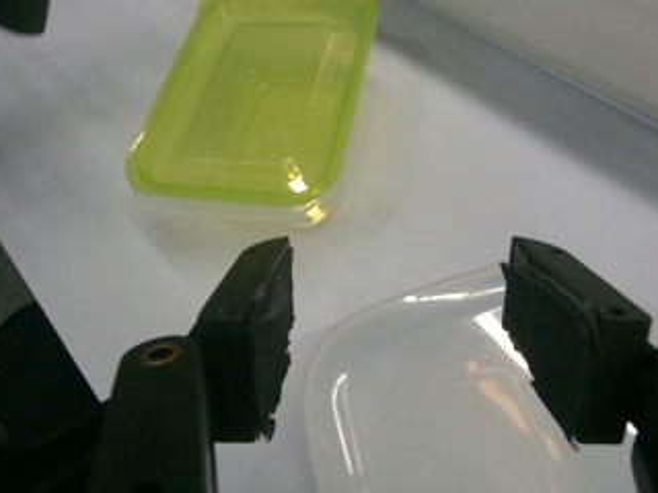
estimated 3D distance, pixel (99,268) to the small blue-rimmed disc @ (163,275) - no small blue-rimmed disc in this image
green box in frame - YES
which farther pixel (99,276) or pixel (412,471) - pixel (99,276)
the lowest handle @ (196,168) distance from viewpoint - not visible
